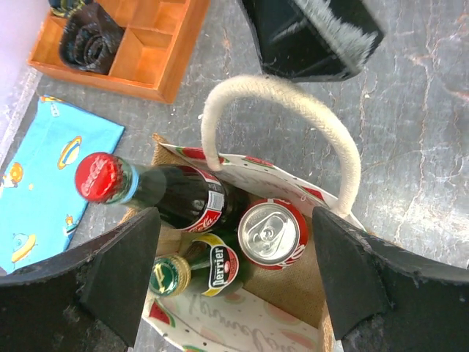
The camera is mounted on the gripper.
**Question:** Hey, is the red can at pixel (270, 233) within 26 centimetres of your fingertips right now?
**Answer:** yes

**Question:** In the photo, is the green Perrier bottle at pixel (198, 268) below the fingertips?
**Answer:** yes

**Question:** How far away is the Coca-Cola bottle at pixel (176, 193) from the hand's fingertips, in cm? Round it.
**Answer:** 7

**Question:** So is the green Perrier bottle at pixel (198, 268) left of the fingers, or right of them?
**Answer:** left

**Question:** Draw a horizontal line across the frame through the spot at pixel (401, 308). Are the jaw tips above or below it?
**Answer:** above

